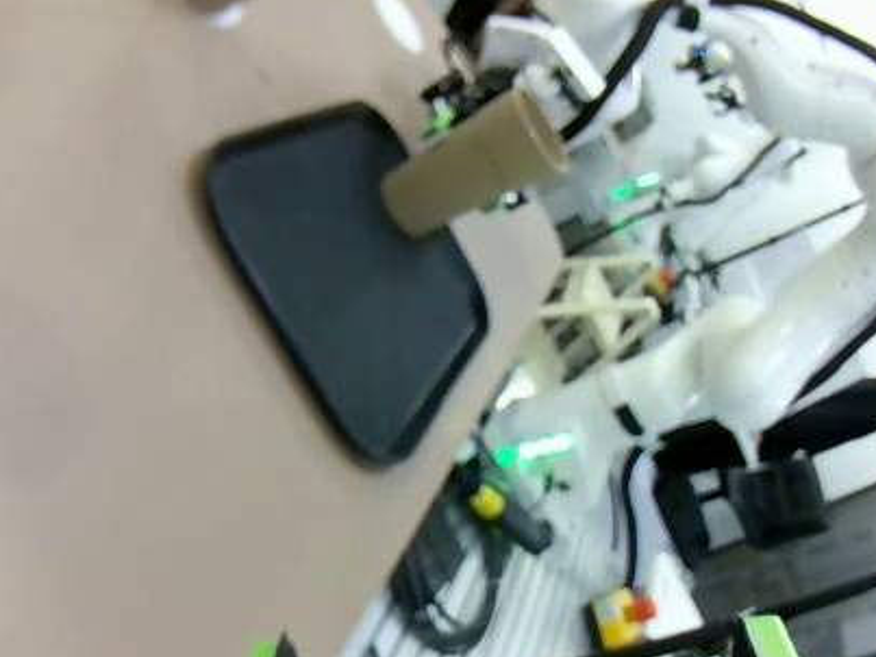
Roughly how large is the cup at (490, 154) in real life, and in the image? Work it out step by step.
Real size ≈ 16.9 cm
Edge pixels: (388, 206), (551, 124)
Size in pixels = √((551 − 388)² + (206 − 124)²) = 182 px
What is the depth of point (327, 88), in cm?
71.5
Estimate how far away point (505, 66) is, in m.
0.78
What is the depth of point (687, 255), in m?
2.98
